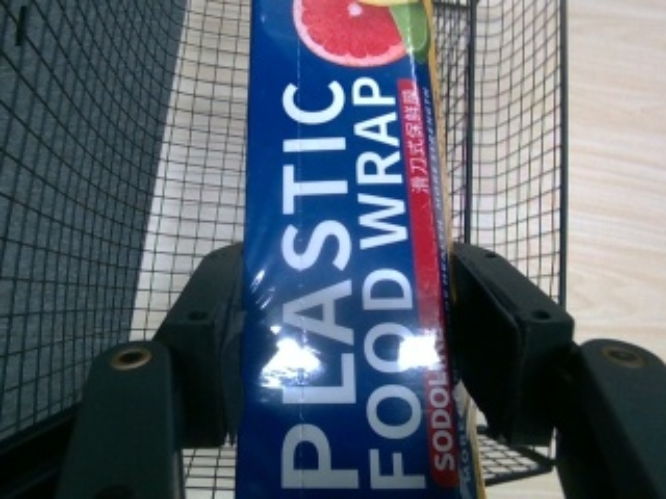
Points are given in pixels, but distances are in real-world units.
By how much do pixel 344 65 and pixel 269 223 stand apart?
0.040 m

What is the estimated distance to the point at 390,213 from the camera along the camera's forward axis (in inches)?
3.55

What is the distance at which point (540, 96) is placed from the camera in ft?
1.330

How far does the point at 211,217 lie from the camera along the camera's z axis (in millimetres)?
347

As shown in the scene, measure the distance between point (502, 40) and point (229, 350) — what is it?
0.421m

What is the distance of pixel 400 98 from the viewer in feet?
0.319

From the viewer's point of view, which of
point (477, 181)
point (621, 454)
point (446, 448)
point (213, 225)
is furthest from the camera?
point (477, 181)

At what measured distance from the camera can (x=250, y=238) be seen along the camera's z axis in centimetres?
8.9

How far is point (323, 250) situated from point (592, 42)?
451 millimetres

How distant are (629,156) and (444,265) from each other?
0.416 metres

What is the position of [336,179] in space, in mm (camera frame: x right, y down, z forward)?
(0, -14, 92)

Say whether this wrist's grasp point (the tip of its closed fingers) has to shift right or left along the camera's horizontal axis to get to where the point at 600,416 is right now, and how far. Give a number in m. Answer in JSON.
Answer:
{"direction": "right", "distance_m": 0.032}

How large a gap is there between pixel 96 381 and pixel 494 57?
0.426 metres

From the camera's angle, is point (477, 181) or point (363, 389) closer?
point (363, 389)

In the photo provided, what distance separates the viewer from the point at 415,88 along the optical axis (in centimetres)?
9.8

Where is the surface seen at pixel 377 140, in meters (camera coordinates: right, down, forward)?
(0.009, -0.023, 0.094)

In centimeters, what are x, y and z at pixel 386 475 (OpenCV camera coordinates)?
(0.9, 3.8, 7.7)

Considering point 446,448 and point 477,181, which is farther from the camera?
point 477,181

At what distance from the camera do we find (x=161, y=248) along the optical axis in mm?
337

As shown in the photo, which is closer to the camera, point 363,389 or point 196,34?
point 363,389

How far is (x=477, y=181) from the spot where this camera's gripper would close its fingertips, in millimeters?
306

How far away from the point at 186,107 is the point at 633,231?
39.5 centimetres

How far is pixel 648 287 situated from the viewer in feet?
1.326

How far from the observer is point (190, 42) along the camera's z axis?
0.357 metres

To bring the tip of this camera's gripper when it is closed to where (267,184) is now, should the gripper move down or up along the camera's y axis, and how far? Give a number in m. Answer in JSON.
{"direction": "up", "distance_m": 0.021}

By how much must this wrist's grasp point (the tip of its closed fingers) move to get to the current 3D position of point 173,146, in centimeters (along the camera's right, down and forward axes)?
(-12.8, -8.8, 23.3)

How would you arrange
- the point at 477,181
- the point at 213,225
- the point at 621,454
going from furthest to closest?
the point at 477,181 → the point at 213,225 → the point at 621,454
